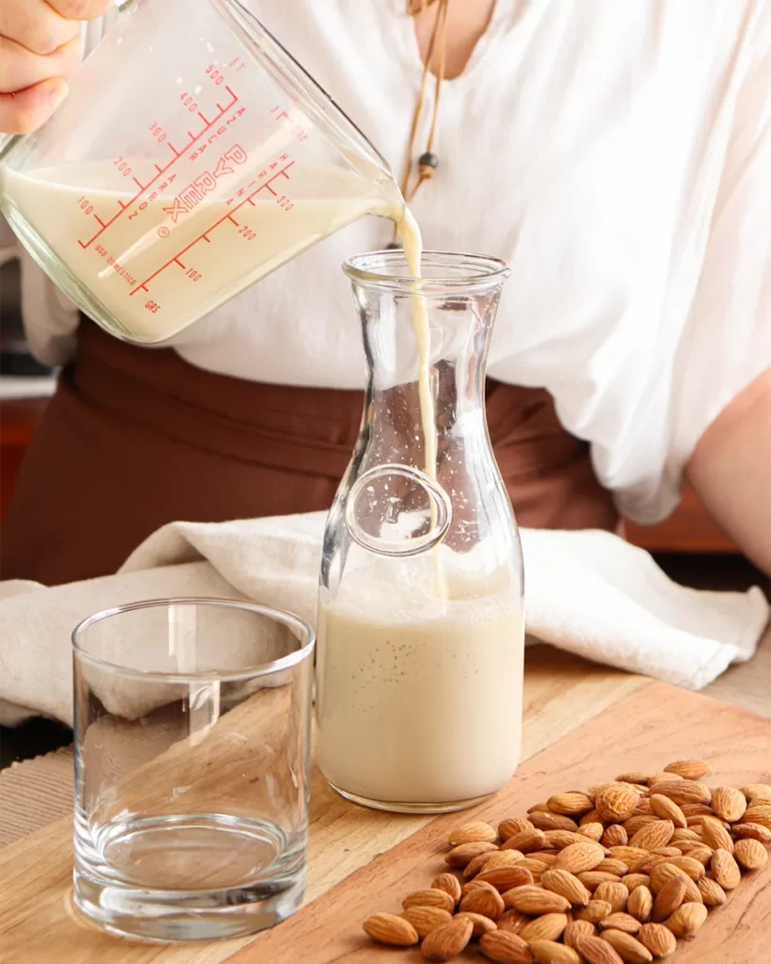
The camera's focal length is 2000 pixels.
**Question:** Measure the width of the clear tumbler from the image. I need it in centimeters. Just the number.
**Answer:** 7.8

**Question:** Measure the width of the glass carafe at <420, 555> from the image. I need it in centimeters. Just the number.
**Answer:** 7.4

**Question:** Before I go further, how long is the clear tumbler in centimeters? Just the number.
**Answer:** 11.5

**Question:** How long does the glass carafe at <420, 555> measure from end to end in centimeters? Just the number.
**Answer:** 21.0

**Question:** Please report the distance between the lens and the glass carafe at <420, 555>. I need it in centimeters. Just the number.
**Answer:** 75.7

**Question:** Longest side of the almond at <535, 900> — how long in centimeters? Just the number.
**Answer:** 2.3

